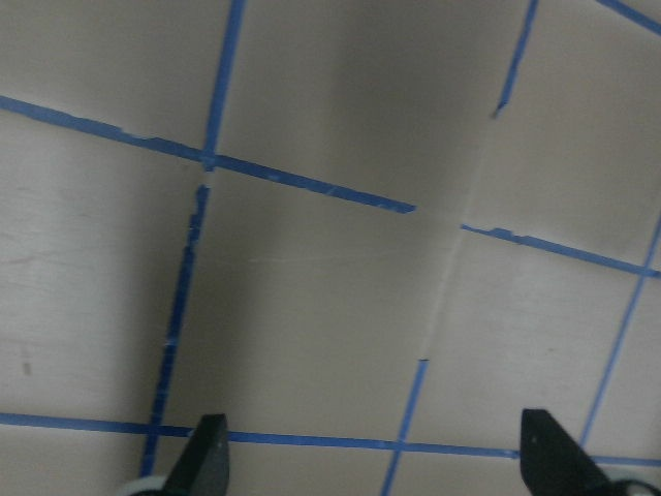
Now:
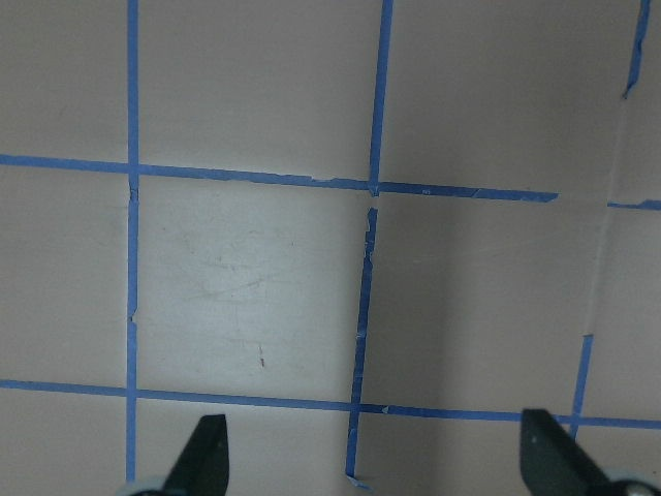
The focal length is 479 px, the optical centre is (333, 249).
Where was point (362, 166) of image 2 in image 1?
[195, 130]
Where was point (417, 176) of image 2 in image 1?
[265, 156]
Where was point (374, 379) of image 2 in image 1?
[179, 397]
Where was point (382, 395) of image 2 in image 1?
[190, 416]
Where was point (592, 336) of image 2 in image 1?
[427, 360]
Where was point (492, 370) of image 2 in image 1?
[320, 391]
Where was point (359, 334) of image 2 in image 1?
[169, 341]
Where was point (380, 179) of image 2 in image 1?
[218, 151]
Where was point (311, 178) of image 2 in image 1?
[124, 133]
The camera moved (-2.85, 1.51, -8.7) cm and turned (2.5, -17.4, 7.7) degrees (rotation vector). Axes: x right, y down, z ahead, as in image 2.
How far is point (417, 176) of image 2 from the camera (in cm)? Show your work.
In image 1: (265, 156)
Lens distortion: small
Corrected for the turn = (265, 156) rotated by (-2.5, 17.4, -7.7) degrees = (401, 178)
Disparity in x = 401 - 417 = -16 px
Pixels from centre = 401 - 333 = 68 px
Depth = (focal length * move right - pixels from centre * move ahead) / disparity = (479 * (-2.85) - 68 * (-8.7)) / (-16) = (-1365.15 - (-591.6)) / (-16) = -773.55 / (-16) = 48.3 cm
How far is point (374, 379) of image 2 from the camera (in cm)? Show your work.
In image 1: (179, 397)
Lens distortion: small
Corrected for the turn = (179, 397) rotated by (-2.5, 17.4, -7.7) degrees = (350, 423)
Disparity in y = 423 - 379 = 44 px
Pixels from centre = 423 - 249 = 174 px
Depth = (focal length * move down - pixels from centre * move ahead) / disparity = (479 * 1.51 - 174 * (-8.7)) / 44 = (723.29 - (-1513.8)) / 44 = 2237.09 / 44 = 50.8 cm
